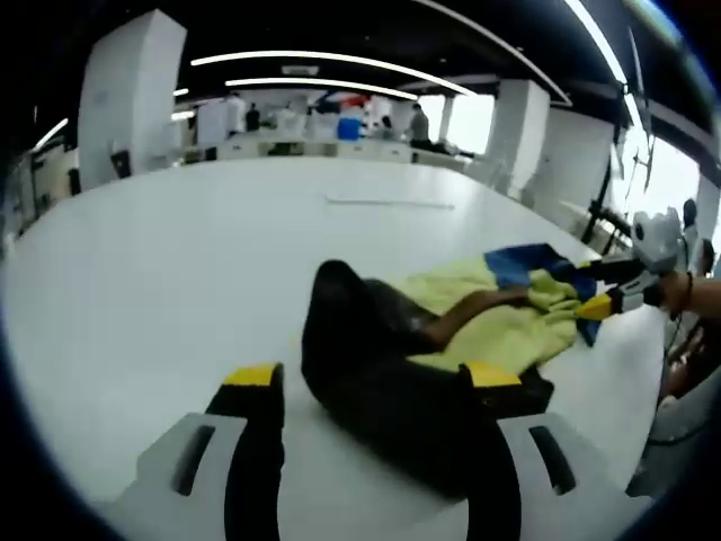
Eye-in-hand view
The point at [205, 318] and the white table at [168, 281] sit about 0.08 m from each other.
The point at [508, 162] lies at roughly 3.65 m from the camera.
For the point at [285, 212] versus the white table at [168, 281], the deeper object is the point at [285, 212].
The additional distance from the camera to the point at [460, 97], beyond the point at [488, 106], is 0.70 m.
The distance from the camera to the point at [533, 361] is 0.15 m.
